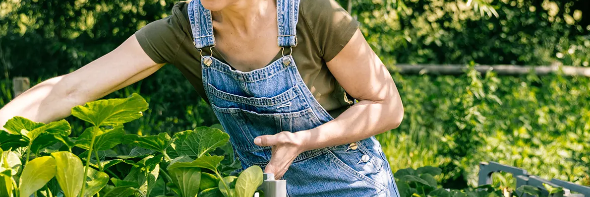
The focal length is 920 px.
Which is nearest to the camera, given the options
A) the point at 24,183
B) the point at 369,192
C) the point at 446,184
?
the point at 24,183

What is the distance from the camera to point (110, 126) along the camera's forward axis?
6.25ft

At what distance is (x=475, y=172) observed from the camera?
5.40 meters

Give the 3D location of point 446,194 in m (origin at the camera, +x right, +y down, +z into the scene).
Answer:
(0.51, 0.33, 3.15)

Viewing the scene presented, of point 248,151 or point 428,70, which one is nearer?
point 248,151

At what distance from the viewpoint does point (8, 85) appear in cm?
558

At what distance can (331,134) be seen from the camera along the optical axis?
1.82 m

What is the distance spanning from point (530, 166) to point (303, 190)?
12.7 ft

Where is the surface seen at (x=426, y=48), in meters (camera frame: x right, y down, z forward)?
(1.19, -0.45, 8.38)

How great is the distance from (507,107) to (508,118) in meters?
0.23

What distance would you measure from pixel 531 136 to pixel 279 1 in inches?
179

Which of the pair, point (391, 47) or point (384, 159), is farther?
point (391, 47)

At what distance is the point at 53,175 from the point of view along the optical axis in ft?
5.51

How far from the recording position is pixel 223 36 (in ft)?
6.27

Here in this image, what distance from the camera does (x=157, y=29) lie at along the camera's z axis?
1940mm

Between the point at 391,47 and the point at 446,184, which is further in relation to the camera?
the point at 391,47

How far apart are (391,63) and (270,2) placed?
4361 mm

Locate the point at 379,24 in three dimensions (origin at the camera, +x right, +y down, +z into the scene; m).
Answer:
(0.55, -0.49, 6.09)

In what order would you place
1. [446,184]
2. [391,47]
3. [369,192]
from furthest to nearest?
[391,47], [446,184], [369,192]

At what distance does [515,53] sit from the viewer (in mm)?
8454

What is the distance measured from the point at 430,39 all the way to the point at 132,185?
226 inches

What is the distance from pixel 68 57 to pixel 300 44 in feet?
12.9

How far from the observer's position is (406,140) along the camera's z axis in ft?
19.7
